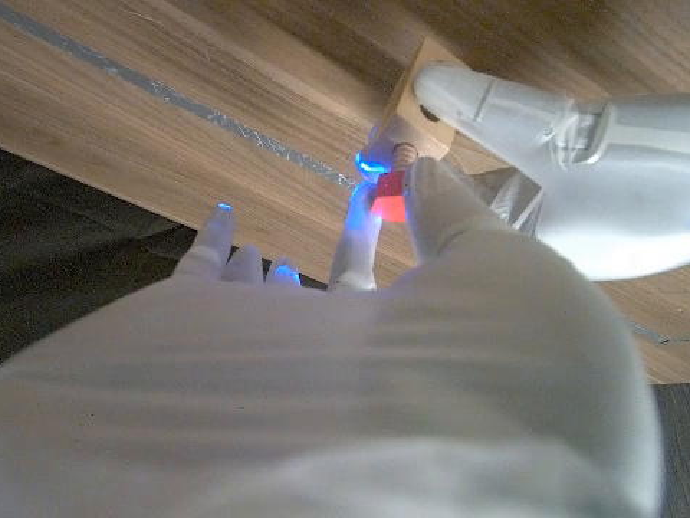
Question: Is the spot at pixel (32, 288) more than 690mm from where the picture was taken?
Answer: no

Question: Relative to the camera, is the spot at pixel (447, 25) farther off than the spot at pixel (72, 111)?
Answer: no

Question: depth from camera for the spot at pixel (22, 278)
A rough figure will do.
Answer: From the viewpoint of this photo, the spot at pixel (22, 278) is 414mm away.

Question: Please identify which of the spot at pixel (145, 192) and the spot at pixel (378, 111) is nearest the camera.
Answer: From the camera's viewpoint, the closer of the spot at pixel (145, 192) and the spot at pixel (378, 111) is the spot at pixel (378, 111).

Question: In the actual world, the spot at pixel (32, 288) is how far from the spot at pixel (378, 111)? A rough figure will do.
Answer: Measured in 3D, the distance from the spot at pixel (32, 288) to the spot at pixel (378, 111) is 510mm.

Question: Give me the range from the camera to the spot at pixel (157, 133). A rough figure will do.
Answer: From where the picture was taken, the spot at pixel (157, 133) is about 368mm away.

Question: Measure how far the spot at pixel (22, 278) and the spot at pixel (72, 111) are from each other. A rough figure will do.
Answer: A straight line from the spot at pixel (22, 278) to the spot at pixel (72, 111) would be 233mm long.

